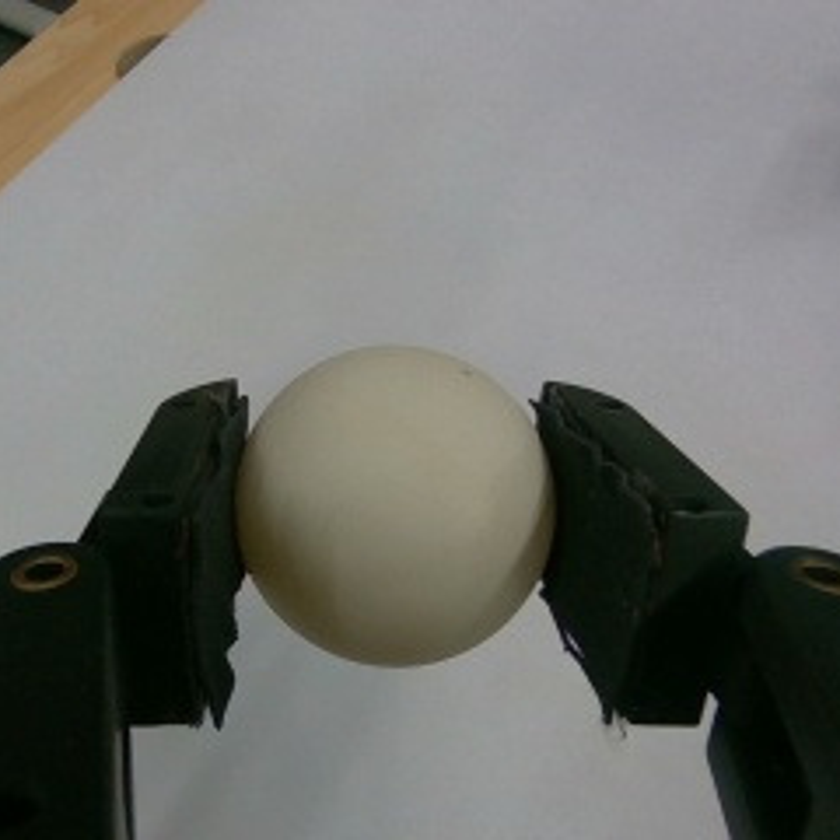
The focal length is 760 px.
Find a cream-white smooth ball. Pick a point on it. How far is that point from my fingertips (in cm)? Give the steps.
Where the fingertips would meet: pixel (383, 471), depth ~ 11.4 cm
Cream-white smooth ball: pixel (393, 481), depth ~ 8.6 cm
Ahead = object depth - fingertip depth = 8.6 - 11.4 = -2.8 cm
Right of the fingertips ~ -0.1 cm
Down from the fingertips ~ -0.1 cm
Total distance = sqrt(ahead**2 + right**2 + down**2) = sqrt((-2.8)**2 + (-0.1)**2 + (-0.1)**2) = 2.8 cm
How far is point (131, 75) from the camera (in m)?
0.40
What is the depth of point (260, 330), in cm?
31.4
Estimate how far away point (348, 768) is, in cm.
23.2
